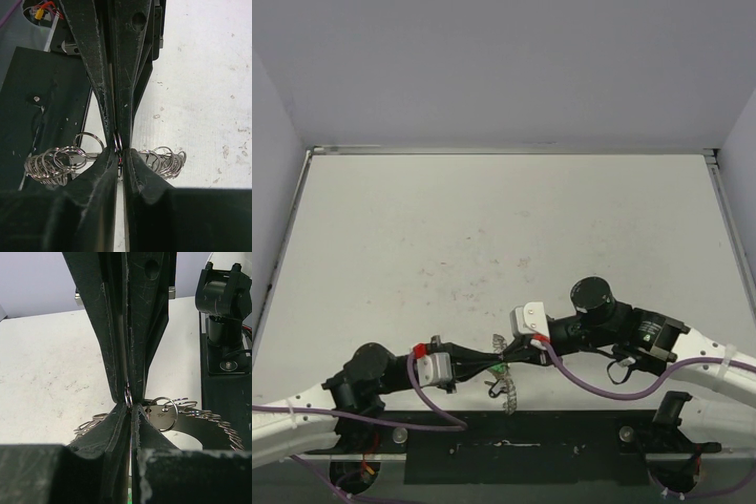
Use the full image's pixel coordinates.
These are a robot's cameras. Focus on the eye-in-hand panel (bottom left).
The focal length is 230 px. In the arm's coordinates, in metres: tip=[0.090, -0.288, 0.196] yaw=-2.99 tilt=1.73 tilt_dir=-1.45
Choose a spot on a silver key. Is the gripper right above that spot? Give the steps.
Silver key: at (159, 415)
Spot straight below the gripper: (130, 406)
Error right in the picture ≈ 0.018 m
Error up in the picture ≈ 0.000 m
Picture right, in the arm's axes = (cos(yaw), sin(yaw)) = (cos(-2.99), sin(-2.99)) = (-0.989, -0.151)
Picture up, in the arm's axes = (-sin(yaw), cos(yaw)) = (0.151, -0.989)
Move = error right · picture right + error up · picture up = 0.018 · (-0.989, -0.151) + 0.000 · (0.151, -0.989) = (-0.018, -0.003) m
New position = tip + move = (0.090, -0.288) + (-0.018, -0.003) = (0.072, -0.291) m
Length of the move = √((-0.018)² + (-0.003)²) = 0.018 m
Lined up (within 0.02 m)? 0.018 < 0.02, so yes
